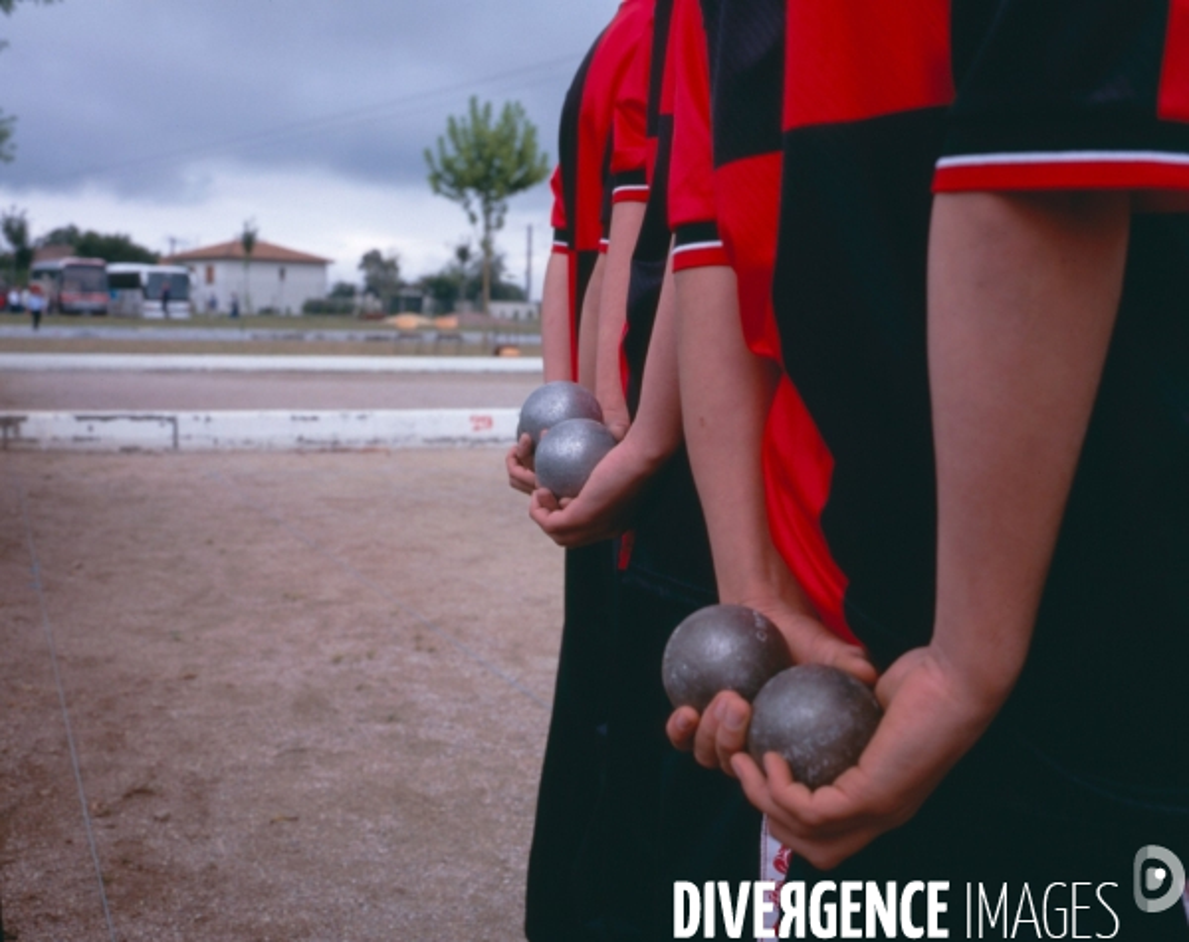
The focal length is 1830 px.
> Order the spot at column 750, row 56 and the spot at column 1051, row 205 by distance to the camera: which is closest? Reply in plain English.
Weighing the spot at column 750, row 56 against the spot at column 1051, row 205 for camera distance, the nearer is the spot at column 1051, row 205.
> How much distance lies between the spot at column 750, row 56 and the spot at column 801, row 227, point to point? Reply in plain English.
The distance separating the spot at column 750, row 56 and the spot at column 801, row 227 is roughly 0.142 meters.
> Can you tell how far the silver petanque ball at column 813, row 722 is from the camera? Reply in plain English.
Measured from the camera, the silver petanque ball at column 813, row 722 is 1.018 meters away.
> What's the distance between the spot at column 1051, row 205 and the silver petanque ball at column 813, row 722? Reply in plain English.
The 3D distance between the spot at column 1051, row 205 and the silver petanque ball at column 813, row 722 comes to 0.310 meters.
> How far back from the lens is the spot at column 801, row 227? Reply in plain English.
The range from the camera to the spot at column 801, row 227 is 1.070 meters.
> What's the depth of the spot at column 1182, row 738 in this frame? Reply in plain English.
Along the camera's viewing axis, the spot at column 1182, row 738 is 1.006 meters out.
